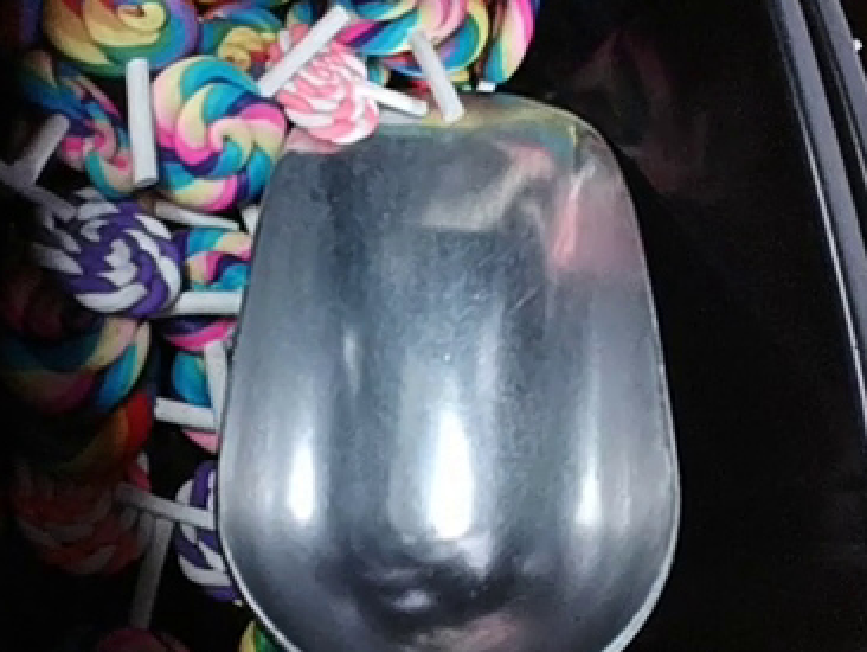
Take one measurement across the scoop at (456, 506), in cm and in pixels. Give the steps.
True span ≈ 5.6 cm
Edge pixels: (224, 538), (677, 476)
Span in pixels = √((677 - 224)² + (538 - 476)²) = 457 px
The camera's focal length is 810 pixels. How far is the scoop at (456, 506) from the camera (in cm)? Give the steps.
Distance from the camera = focal length × true span / span in pixels = 810 × 5.6 / 457 = 9.9 cm
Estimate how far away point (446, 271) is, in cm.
10.7
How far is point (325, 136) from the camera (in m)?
0.116
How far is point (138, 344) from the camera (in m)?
0.111
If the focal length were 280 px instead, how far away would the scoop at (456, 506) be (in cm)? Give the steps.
Distance from the camera = focal length × true span / span in pixels = 280 × 5.6 / 457 = 3.4 cm
